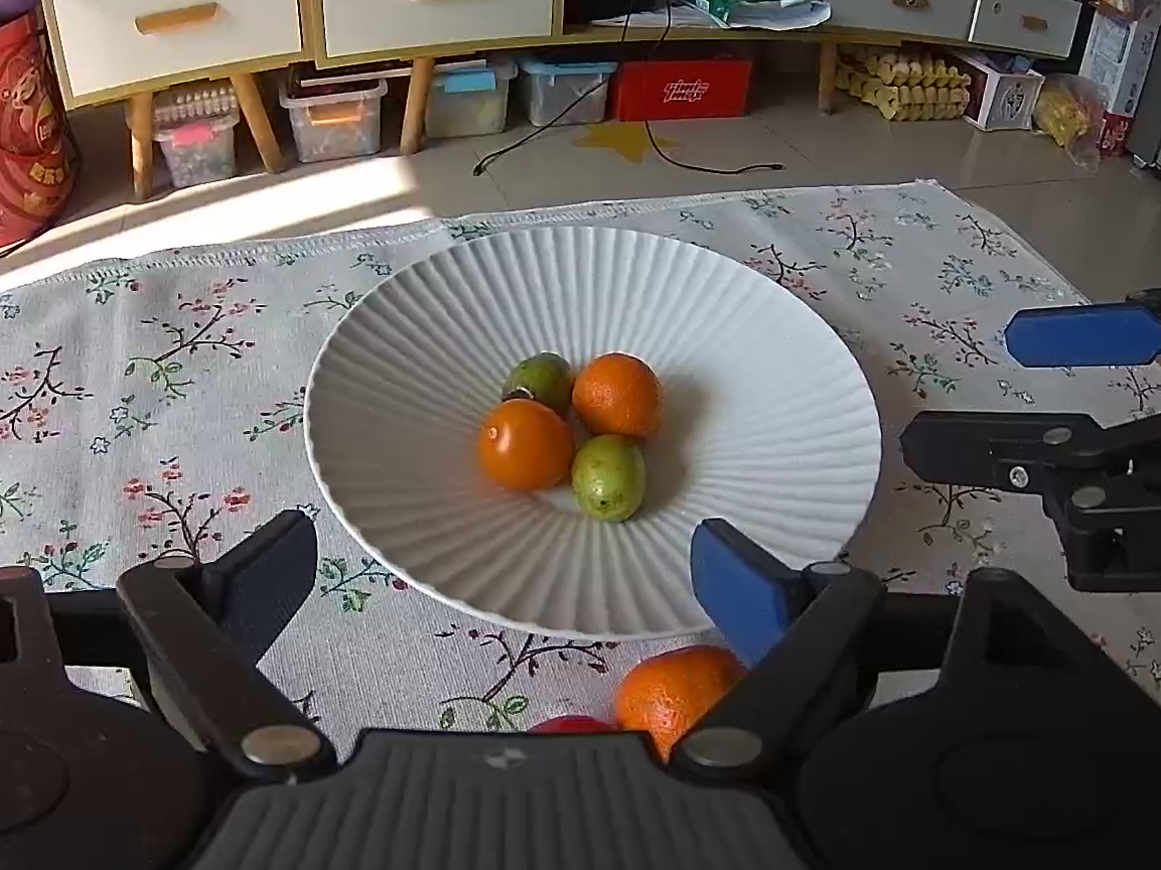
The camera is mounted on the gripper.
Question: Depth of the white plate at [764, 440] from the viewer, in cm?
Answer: around 27 centimetres

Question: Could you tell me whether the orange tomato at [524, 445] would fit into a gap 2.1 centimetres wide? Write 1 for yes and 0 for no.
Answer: 0

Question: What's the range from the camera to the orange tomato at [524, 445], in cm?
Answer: around 26 centimetres

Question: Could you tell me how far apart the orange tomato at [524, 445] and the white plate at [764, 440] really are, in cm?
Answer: around 9 centimetres

